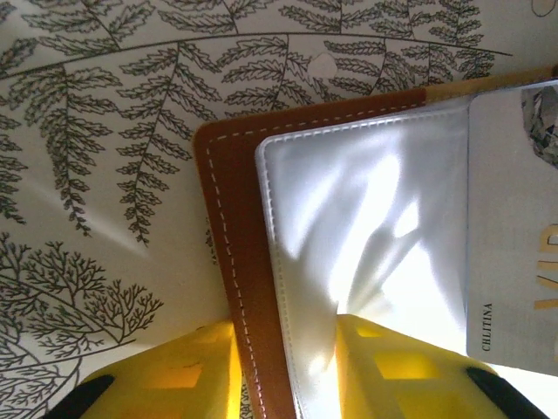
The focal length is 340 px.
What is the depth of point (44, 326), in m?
0.080
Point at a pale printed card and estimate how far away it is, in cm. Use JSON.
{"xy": [514, 227], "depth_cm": 9.6}
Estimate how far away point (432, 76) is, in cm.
9.0
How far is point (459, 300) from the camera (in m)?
0.110
